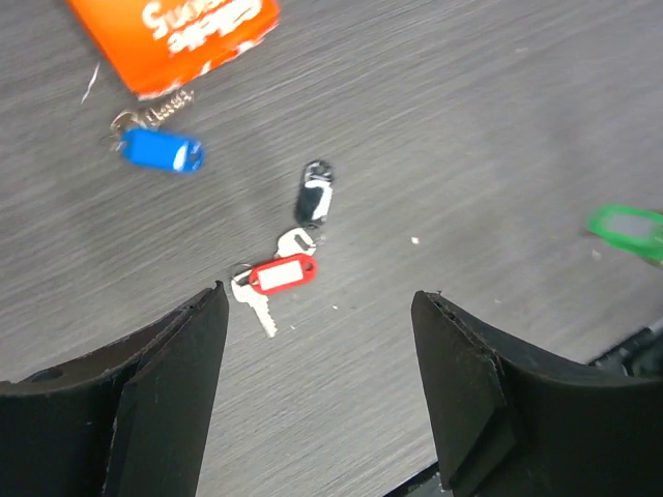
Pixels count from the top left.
Question: How long is the red-tagged key near x=284, y=273 in reality?
A. 1.1 inches B. 1.9 inches
Answer: B

Question: Determine the physical width of the red-tagged key near x=284, y=273.
Answer: 0.8 inches.

Question: Tell me the distance from the viewpoint to the red-tagged key near x=284, y=273.
A. 11.2 inches B. 17.9 inches C. 7.0 inches
Answer: A

